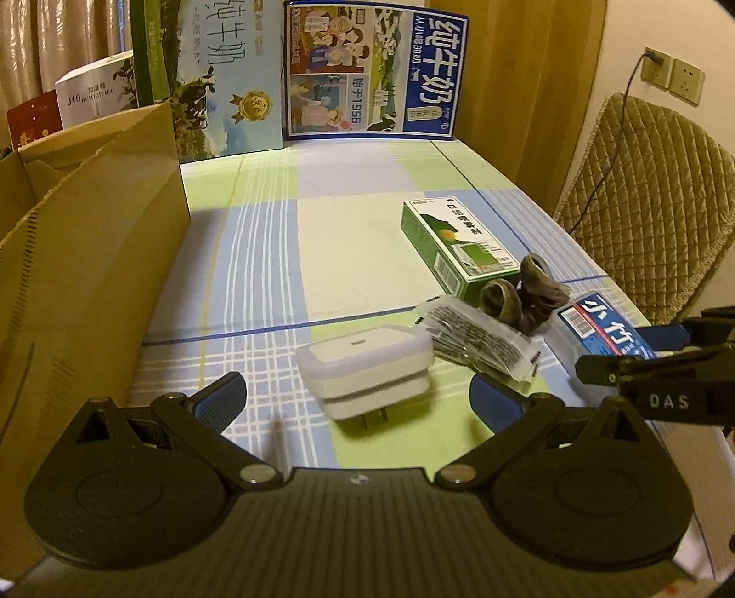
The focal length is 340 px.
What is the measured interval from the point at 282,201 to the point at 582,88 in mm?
816

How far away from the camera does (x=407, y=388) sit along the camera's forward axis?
16.0cm

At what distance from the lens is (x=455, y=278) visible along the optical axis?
247mm

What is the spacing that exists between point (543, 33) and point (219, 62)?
658 mm

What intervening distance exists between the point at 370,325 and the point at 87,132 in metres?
0.318

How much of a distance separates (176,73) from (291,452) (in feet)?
1.506

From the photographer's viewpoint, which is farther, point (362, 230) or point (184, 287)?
point (362, 230)

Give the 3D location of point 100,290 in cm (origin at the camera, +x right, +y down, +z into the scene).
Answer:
(-14.8, -0.1, 15.6)

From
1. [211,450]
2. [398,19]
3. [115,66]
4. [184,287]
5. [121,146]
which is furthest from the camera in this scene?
[398,19]

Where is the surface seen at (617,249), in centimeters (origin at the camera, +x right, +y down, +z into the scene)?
(58.6, -9.6, 61.3)

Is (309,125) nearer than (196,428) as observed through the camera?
No

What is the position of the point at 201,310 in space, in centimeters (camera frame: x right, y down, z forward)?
(-11.8, 1.5, 23.8)

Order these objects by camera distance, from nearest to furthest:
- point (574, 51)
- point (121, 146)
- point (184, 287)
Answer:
1. point (121, 146)
2. point (184, 287)
3. point (574, 51)

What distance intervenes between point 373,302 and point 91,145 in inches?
12.09

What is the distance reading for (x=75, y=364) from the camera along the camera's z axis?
12.5cm

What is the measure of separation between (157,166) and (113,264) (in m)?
0.103

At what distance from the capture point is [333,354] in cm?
15.8

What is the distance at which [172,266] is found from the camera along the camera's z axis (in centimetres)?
27.2

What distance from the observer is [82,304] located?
137 mm

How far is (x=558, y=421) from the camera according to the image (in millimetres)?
76

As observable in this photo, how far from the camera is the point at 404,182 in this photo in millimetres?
404

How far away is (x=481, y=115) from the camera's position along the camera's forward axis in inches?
24.62
